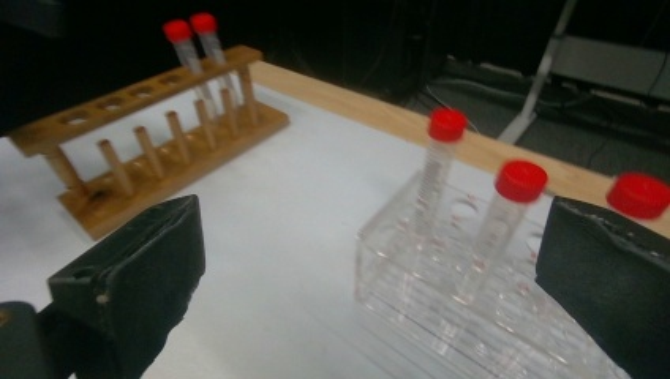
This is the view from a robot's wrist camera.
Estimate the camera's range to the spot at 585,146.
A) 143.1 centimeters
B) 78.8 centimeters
A
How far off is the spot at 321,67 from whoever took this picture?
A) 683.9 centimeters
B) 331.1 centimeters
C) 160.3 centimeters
C
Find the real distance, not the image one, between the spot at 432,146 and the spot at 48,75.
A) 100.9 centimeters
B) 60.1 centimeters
A
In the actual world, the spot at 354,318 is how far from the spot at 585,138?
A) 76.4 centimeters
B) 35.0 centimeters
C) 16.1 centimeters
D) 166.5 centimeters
D
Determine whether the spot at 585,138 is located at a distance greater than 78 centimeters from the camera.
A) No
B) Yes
B
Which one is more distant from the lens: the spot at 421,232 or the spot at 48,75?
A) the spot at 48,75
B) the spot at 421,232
A
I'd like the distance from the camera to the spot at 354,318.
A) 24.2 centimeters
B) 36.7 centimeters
A
